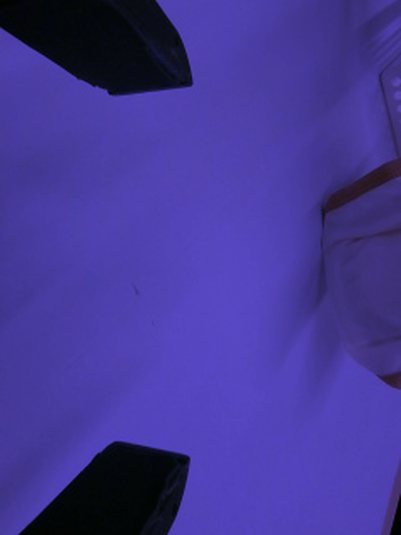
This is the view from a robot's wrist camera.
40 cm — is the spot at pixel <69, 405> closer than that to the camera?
yes
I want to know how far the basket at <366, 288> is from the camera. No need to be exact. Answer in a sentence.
The camera's distance to the basket at <366, 288> comes out to 24 cm.
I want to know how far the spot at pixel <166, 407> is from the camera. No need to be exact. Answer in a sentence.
The camera sees the spot at pixel <166, 407> at a depth of 19 cm.
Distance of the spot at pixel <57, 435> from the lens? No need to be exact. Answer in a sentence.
The spot at pixel <57, 435> lies at roughly 15 cm from the camera.
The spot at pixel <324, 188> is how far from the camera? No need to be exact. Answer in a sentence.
The spot at pixel <324, 188> has a depth from the camera of 29 cm.
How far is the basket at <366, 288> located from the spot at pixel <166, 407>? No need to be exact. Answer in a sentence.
The real-world distance between the basket at <366, 288> and the spot at pixel <166, 407> is approximately 15 cm.
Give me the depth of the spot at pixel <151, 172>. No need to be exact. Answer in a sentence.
From the viewpoint of this photo, the spot at pixel <151, 172> is 17 cm away.
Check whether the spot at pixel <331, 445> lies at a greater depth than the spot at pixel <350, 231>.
yes
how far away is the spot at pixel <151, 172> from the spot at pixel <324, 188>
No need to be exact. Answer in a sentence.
The spot at pixel <324, 188> and the spot at pixel <151, 172> are 17 cm apart.
